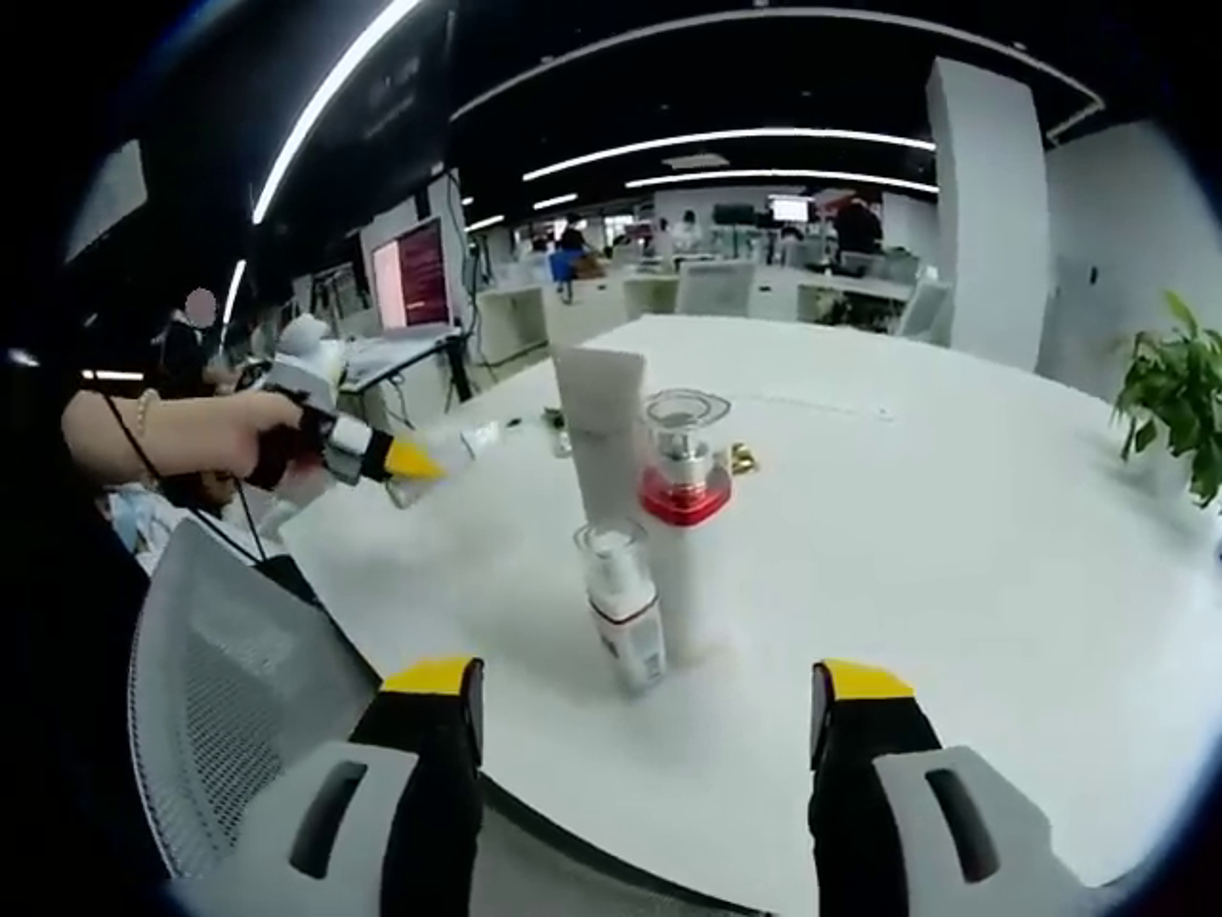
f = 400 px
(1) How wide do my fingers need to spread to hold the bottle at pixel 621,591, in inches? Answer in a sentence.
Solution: The bottle at pixel 621,591 has a width of 1.2 inches.
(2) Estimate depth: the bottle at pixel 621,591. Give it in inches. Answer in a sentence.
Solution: The distance between the lens and the bottle at pixel 621,591 is 7.0 inches.
